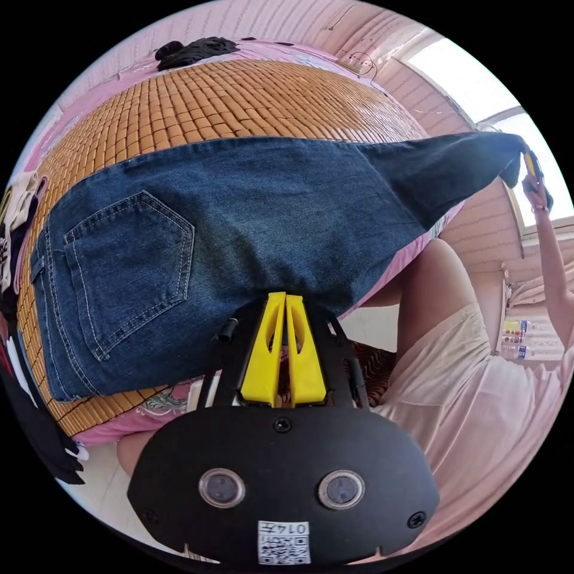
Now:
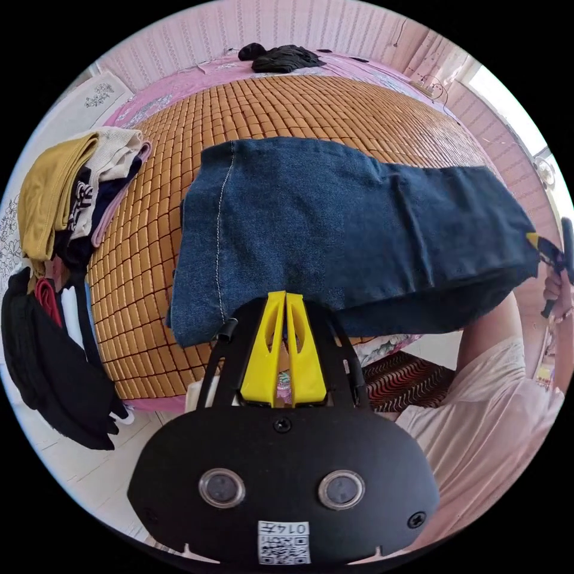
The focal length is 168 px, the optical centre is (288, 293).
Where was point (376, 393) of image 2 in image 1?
hidden
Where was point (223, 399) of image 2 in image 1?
on the gripper
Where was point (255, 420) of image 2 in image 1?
on the gripper
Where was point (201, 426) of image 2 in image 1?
on the gripper
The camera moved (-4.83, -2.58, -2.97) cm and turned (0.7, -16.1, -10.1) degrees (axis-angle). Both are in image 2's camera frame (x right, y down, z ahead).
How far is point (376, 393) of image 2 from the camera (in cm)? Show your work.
Same point in image 1: hidden, so can't triangulate
Depth by eye ≈ 38.0 cm
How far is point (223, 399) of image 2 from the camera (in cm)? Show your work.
Same point in image 1: it moves with the camera, so can't triangulate
Depth by eye ≈ 5.6 cm
